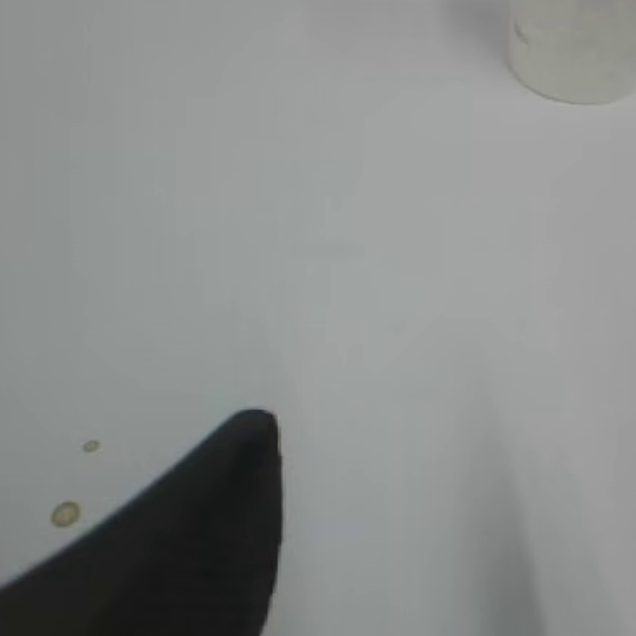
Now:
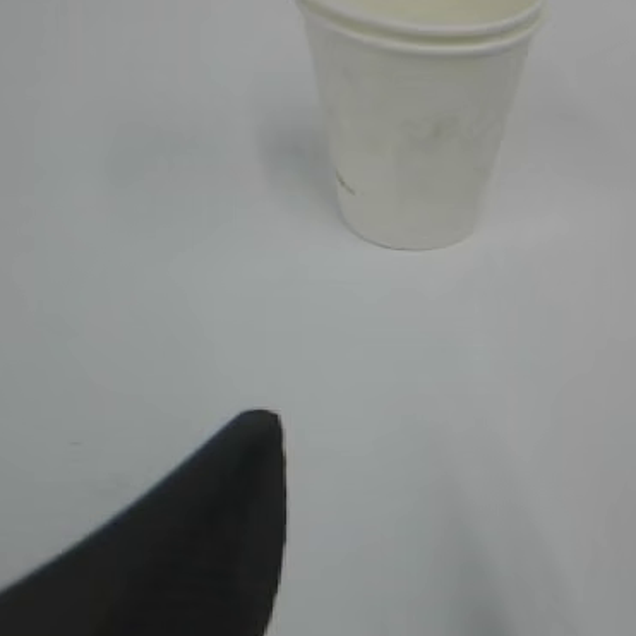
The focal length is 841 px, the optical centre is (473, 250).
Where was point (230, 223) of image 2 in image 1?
[413, 65]
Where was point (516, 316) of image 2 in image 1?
out of view
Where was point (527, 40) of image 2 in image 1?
out of view
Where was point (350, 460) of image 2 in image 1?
[513, 259]
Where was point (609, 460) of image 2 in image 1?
out of view
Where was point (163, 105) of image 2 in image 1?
out of view
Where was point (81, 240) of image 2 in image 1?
[289, 65]
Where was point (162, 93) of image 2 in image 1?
out of view
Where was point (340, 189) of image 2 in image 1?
[513, 41]
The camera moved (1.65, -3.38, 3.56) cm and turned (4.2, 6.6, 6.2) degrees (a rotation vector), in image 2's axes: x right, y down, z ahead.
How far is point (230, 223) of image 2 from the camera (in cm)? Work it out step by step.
Match in image 1: (413, 65)
Lens distortion: small
Corrected for the turn = (413, 65) rotated by (-4.2, -6.6, -6.2) degrees = (299, 139)
Parallax in y = 139 - 223 = -84 px
Pixels from centre = 139 - 250 = -111 px
Depth = (focal length * move down - pixels from centre * move ahead) / parallax = (841 * (-3.38) - (-111) * 3.56) / (-84) = (-2842.58 - (-395.16)) / (-84) = -2447.42 / (-84) = 29.1 cm
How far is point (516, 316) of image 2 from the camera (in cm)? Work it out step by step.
Match in image 1: out of view, so can't triangulate
Depth: about 27.3 cm
